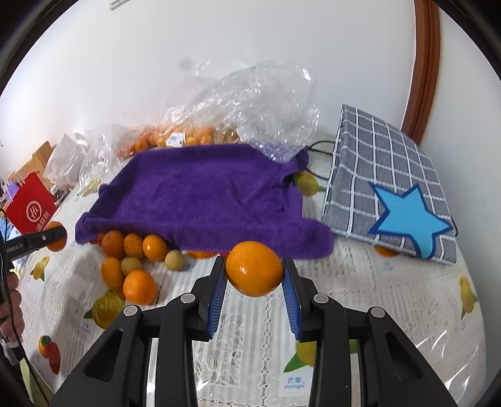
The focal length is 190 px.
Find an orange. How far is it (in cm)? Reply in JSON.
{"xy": [254, 270], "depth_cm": 10.1}
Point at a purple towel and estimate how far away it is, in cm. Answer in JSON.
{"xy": [209, 198], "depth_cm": 28.7}
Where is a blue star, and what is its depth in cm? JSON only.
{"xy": [406, 216], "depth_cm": 21.8}
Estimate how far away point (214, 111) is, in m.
0.418
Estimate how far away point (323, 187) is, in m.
0.309
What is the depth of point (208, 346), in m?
0.148
